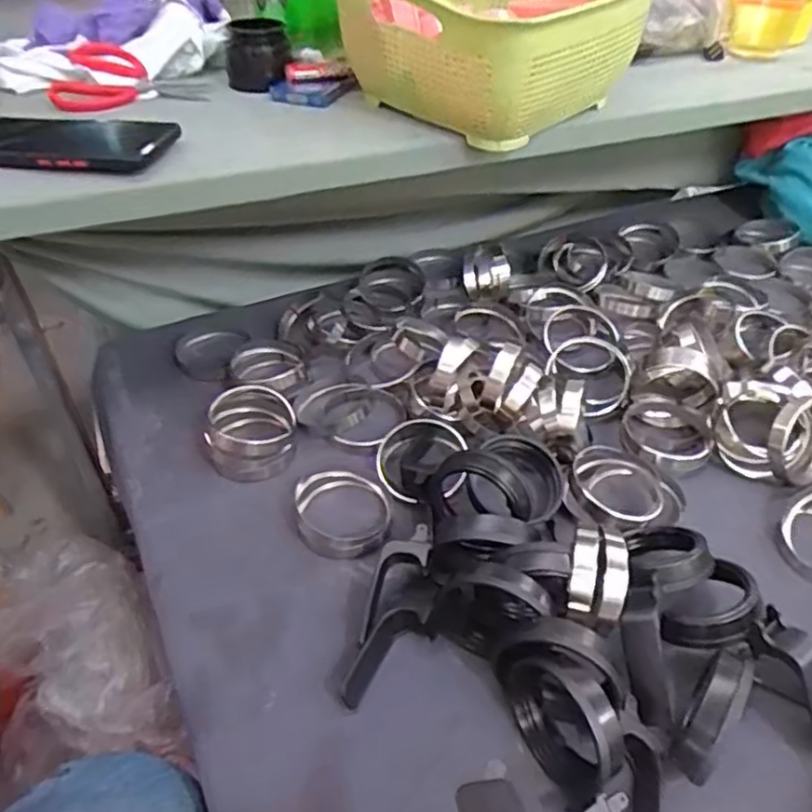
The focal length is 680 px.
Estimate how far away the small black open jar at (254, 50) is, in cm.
69.9
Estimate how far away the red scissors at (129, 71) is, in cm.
67.9
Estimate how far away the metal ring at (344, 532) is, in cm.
50.6
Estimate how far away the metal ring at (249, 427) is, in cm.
56.1
